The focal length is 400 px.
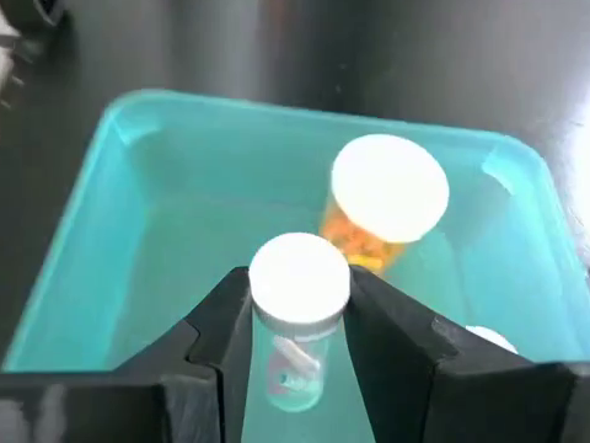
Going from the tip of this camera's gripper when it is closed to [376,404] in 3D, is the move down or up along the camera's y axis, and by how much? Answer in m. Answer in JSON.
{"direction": "down", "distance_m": 0.020}

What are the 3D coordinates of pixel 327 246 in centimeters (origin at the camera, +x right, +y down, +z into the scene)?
(0.8, 0.6, 9.9)

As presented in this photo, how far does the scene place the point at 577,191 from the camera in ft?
0.859

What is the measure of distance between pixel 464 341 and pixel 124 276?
0.170 metres

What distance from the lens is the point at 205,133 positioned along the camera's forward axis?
185 millimetres

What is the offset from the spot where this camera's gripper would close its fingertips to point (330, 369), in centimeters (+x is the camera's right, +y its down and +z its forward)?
(1.3, 5.1, 7.7)

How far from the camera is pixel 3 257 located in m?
0.194

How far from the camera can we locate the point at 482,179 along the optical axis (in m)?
0.190

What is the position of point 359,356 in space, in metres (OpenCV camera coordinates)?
(0.014, 0.030, 0.091)

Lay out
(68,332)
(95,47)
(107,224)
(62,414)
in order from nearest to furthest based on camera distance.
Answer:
(62,414)
(68,332)
(107,224)
(95,47)

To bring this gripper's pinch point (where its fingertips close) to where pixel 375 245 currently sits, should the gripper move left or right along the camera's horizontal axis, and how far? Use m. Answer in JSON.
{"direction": "right", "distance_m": 0.028}

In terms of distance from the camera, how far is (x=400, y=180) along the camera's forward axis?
0.162 meters

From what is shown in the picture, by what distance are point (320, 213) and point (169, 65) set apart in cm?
16.0

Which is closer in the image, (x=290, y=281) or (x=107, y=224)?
(x=290, y=281)

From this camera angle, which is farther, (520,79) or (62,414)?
(520,79)

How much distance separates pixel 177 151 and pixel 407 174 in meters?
0.109

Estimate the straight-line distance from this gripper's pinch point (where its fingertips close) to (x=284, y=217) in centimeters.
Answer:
11.6

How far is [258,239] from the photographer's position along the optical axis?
21.6cm

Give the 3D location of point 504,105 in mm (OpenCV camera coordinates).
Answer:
(151, -84, 298)

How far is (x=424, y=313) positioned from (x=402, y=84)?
0.255 m

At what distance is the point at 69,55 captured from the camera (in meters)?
0.276

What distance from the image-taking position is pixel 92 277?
16.7 centimetres

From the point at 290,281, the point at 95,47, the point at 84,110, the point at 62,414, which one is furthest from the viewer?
the point at 95,47

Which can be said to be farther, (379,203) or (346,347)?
(346,347)

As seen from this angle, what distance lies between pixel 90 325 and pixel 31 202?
90 millimetres

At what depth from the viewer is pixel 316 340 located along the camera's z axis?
94 millimetres
